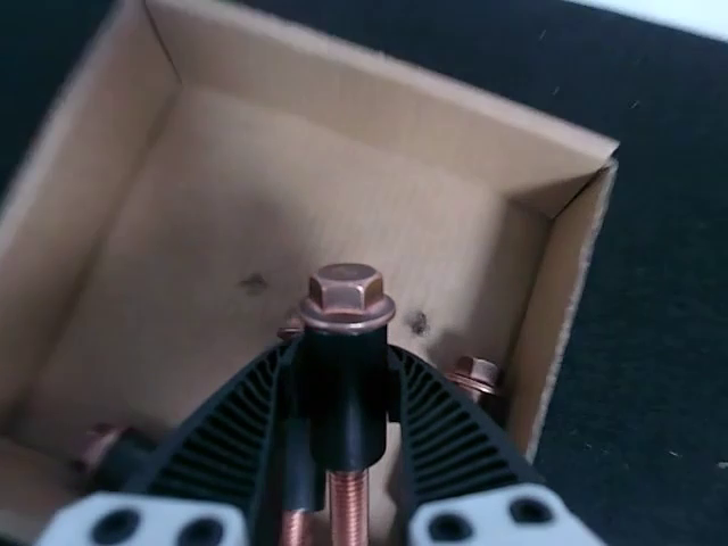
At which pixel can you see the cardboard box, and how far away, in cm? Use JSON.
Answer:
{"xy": [375, 102], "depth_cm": 16.7}

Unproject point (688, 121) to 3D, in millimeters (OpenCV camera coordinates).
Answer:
(130, -57, 204)

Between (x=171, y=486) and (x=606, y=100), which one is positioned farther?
(x=606, y=100)

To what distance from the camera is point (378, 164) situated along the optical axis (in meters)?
0.19

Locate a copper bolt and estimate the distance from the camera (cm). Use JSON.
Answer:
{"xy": [348, 298], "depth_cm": 11.0}

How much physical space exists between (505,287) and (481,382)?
36 mm

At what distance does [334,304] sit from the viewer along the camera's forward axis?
111 millimetres

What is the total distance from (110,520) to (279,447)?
3.2 cm

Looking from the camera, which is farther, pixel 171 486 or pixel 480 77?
pixel 480 77

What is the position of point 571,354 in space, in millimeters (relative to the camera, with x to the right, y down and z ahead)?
(74, 31, 181)

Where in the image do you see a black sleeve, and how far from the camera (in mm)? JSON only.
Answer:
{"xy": [339, 393], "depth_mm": 114}

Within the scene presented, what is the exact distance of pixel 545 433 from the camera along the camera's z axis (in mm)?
174

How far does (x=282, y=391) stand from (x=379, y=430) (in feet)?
0.09

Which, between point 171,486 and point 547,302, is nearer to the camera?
point 171,486

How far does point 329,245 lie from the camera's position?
0.613 ft

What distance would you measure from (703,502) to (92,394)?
20.8 cm

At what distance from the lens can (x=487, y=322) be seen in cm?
18.0

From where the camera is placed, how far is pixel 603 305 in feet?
0.61

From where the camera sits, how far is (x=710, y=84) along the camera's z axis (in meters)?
0.21

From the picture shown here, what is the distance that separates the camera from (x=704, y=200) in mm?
196
